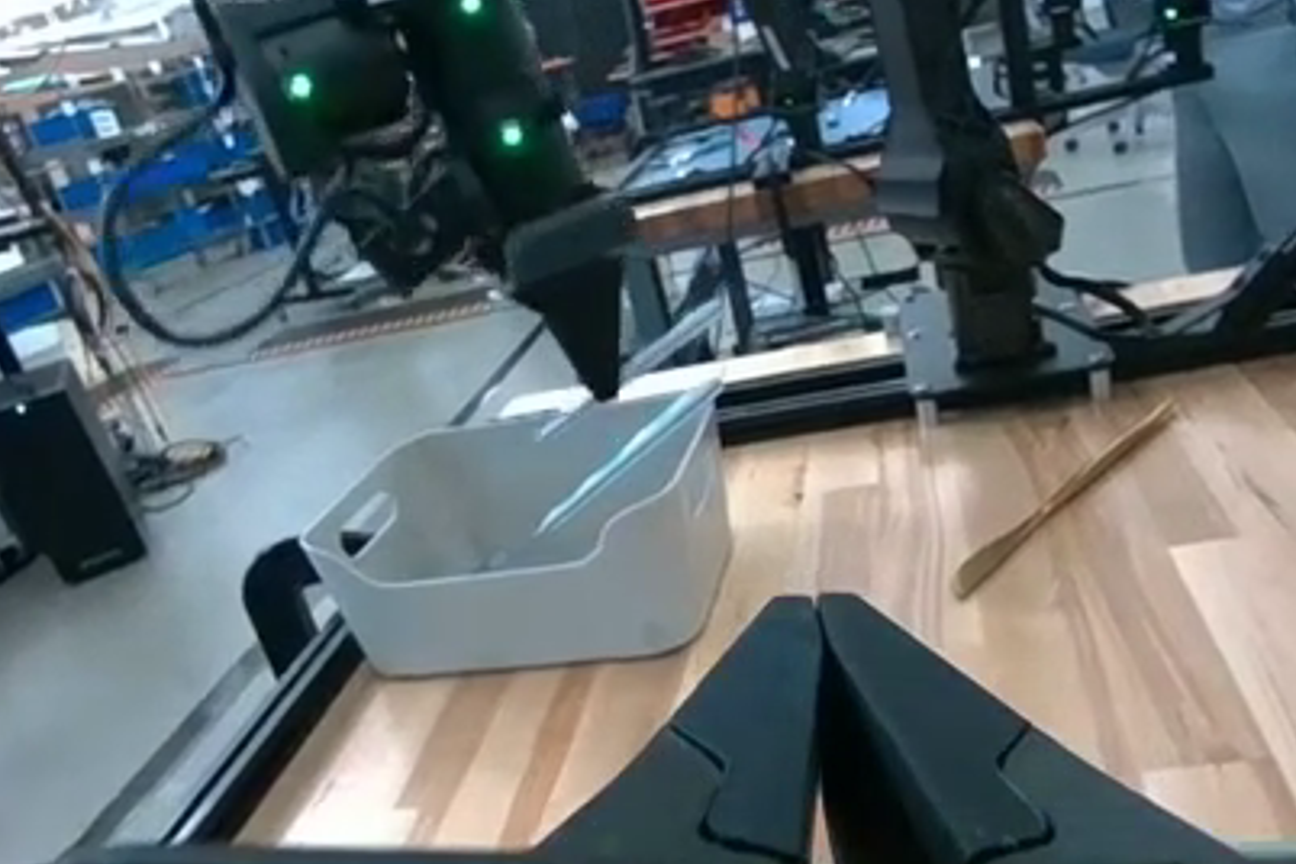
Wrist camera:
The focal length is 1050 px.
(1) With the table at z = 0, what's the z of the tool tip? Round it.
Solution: around 8 inches
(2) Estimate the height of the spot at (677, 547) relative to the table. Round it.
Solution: around 2 inches
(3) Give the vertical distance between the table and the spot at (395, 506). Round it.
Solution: around 2 inches
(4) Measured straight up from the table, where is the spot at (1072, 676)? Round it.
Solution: around 0 inches
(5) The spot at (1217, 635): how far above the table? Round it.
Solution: around 0 inches
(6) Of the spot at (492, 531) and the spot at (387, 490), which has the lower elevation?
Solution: the spot at (492, 531)
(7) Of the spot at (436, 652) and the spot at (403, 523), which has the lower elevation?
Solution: the spot at (436, 652)
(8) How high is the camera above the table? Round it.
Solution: around 11 inches
